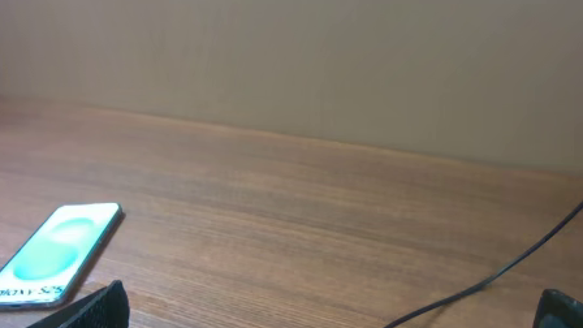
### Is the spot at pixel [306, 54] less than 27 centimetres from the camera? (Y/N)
N

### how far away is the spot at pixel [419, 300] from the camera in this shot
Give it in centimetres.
Roughly 34.7 centimetres from the viewpoint.

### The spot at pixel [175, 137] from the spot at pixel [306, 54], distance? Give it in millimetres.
Looks like 241 millimetres.

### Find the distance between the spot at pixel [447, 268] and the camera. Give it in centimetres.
It's 38.1 centimetres away.

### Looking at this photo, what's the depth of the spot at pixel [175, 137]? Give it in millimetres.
674 millimetres.

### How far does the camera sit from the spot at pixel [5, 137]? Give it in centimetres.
Around 68.2 centimetres.

